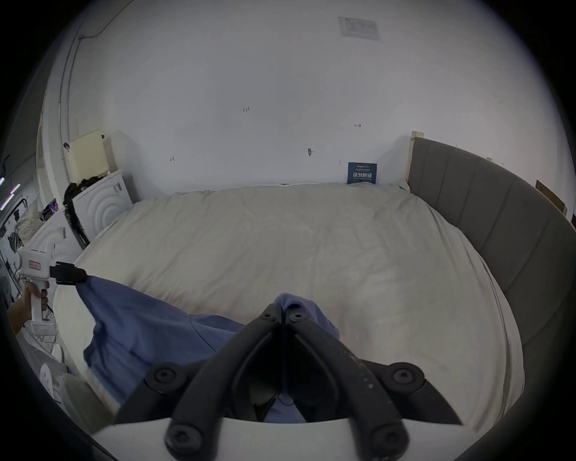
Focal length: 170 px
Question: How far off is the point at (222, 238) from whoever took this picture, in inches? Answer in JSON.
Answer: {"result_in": 21.4}

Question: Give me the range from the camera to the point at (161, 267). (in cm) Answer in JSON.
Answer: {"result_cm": 43.9}

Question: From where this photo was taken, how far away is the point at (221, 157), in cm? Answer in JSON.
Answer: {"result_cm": 96.7}

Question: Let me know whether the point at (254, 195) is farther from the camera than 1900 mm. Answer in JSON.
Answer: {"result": false}

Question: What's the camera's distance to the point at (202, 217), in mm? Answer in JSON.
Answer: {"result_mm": 695}

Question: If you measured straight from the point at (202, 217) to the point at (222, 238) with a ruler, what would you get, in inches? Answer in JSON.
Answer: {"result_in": 9.3}

